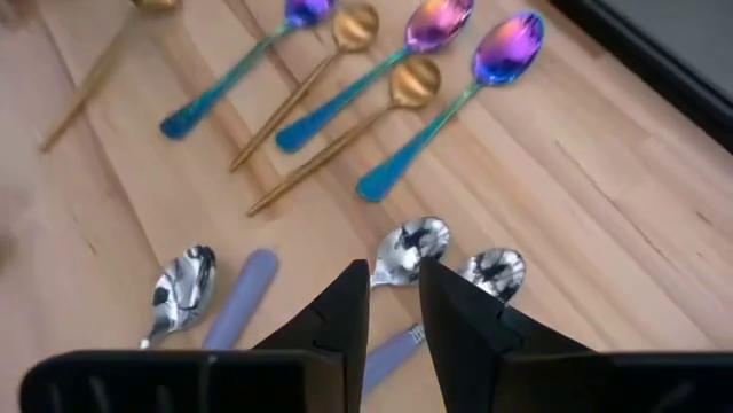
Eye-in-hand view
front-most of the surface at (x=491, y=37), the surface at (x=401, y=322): surface at (x=401, y=322)
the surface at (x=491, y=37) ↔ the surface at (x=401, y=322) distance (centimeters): 23
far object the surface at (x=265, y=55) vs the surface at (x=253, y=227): surface at (x=265, y=55)
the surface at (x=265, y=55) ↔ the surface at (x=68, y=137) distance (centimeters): 16
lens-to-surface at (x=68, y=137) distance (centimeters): 27
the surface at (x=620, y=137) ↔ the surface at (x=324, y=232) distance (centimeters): 24
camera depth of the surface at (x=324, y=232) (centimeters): 24
